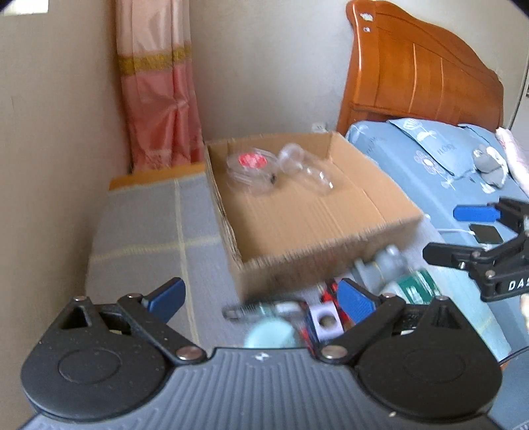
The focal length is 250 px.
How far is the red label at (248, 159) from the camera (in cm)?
37.9
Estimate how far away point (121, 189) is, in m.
0.378
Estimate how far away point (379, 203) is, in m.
0.356
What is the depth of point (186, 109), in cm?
66.8
